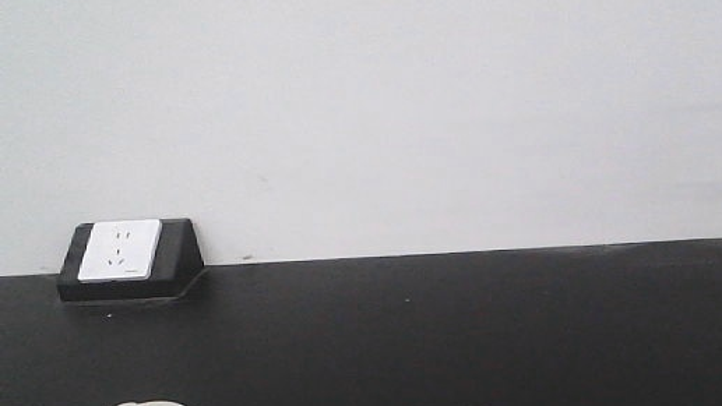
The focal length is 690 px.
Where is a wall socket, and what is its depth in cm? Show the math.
Location: (119, 253)
Endpoints: (84, 252), (155, 249)
Size in pixels = √((155 - 84)² + (252 - 249)²) = 71 px
Real size ≈ 8.9 cm
Depth = focal length · real size / size in pixels = 690 · 8.9 / 71 = 86.5 cm
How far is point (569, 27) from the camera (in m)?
0.770
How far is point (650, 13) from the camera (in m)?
0.761
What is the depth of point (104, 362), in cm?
71.2
